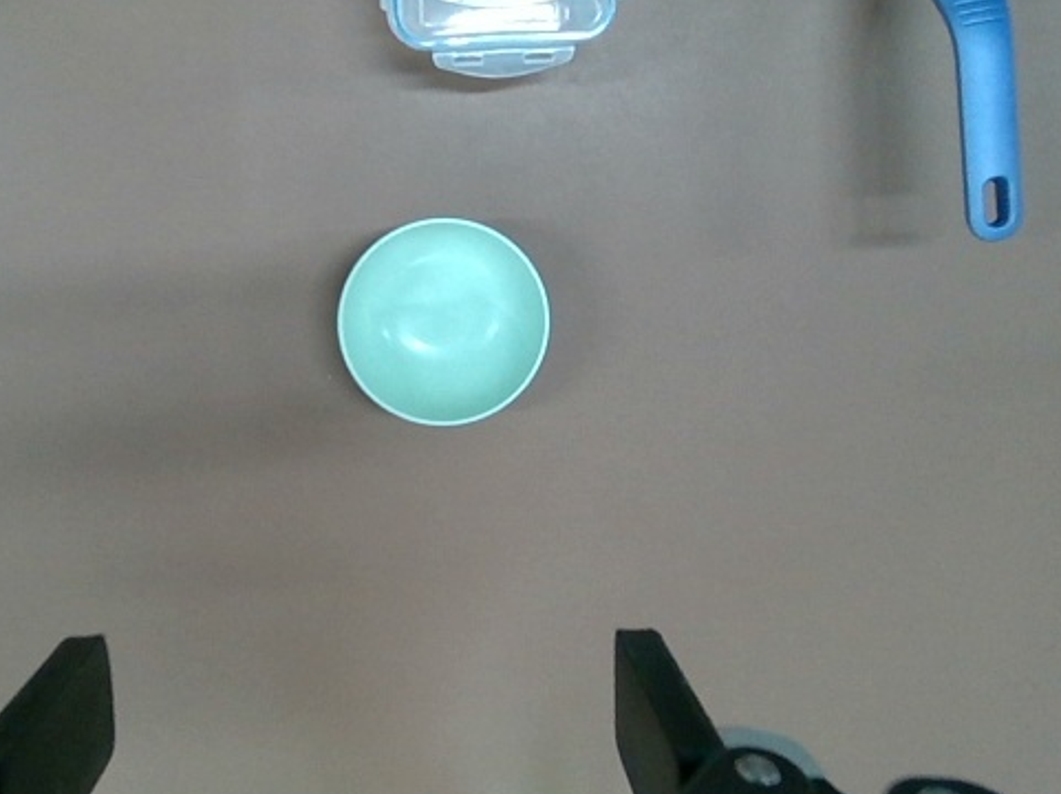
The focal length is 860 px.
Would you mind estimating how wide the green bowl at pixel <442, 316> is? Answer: around 13.9 cm
